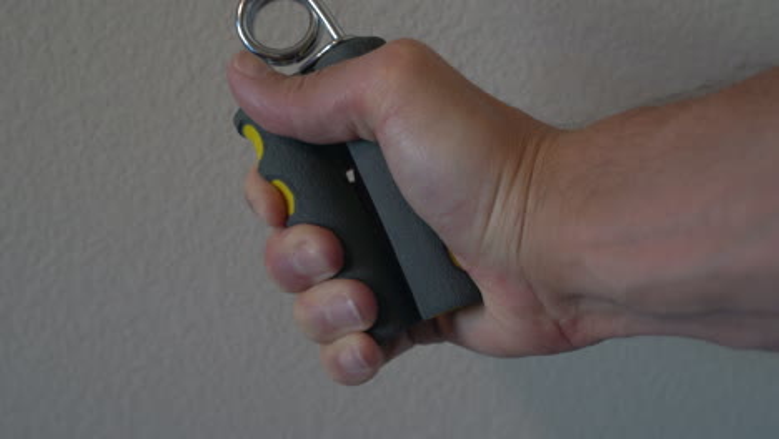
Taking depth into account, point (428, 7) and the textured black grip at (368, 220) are 10.7 centimeters apart.
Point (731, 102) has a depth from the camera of 37.4 centimeters.
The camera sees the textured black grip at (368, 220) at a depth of 42.7 centimeters.
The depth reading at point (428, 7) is 46.9 centimeters.
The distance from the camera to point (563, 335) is 46.0 centimeters.
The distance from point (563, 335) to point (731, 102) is 13.4 centimeters.
